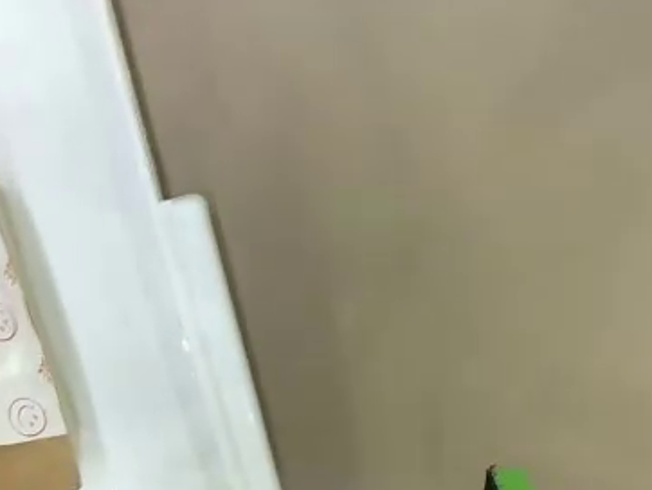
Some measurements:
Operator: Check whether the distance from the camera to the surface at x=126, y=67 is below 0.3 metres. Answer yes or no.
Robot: yes
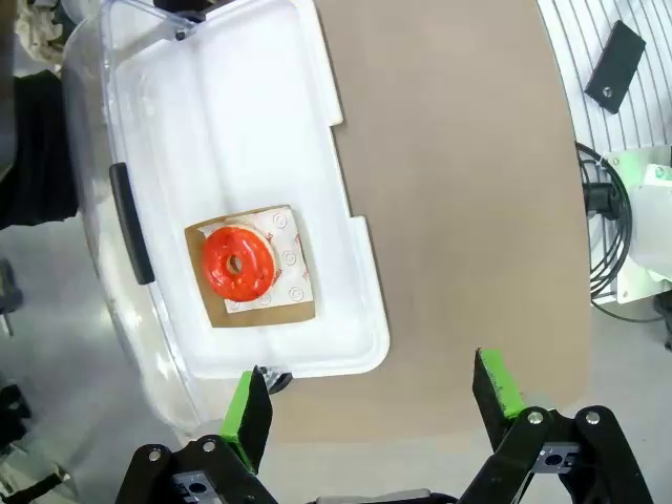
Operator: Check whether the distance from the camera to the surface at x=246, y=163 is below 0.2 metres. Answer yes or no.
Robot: no
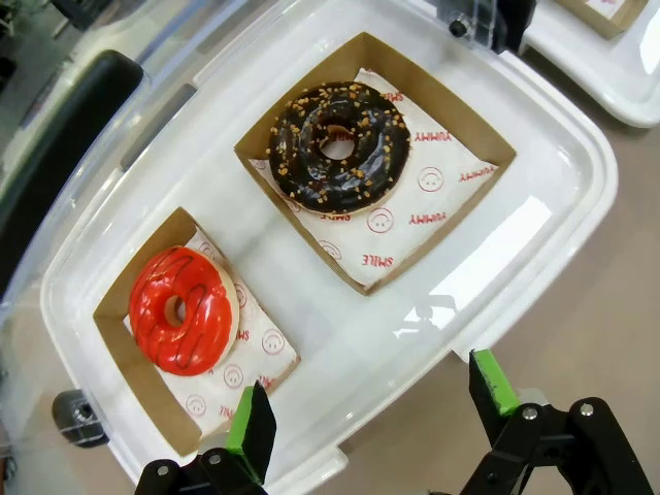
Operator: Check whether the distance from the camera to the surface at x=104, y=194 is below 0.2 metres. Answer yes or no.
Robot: no
